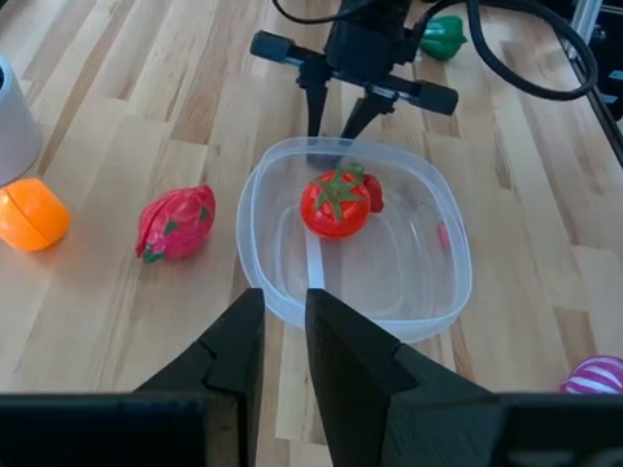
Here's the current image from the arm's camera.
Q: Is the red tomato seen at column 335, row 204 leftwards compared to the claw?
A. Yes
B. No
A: B. No
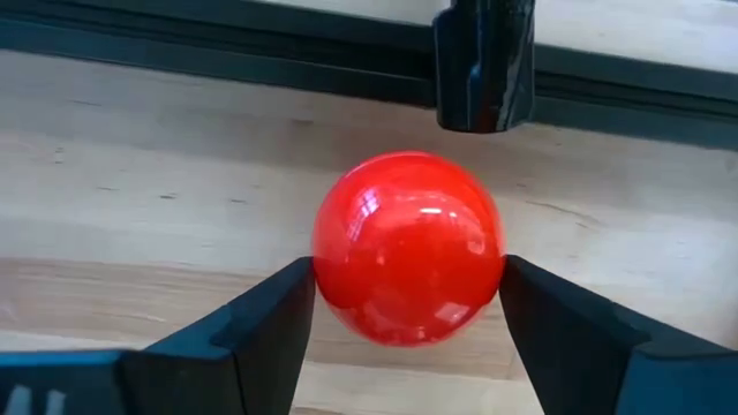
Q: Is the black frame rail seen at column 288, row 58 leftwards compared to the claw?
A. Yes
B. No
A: A. Yes
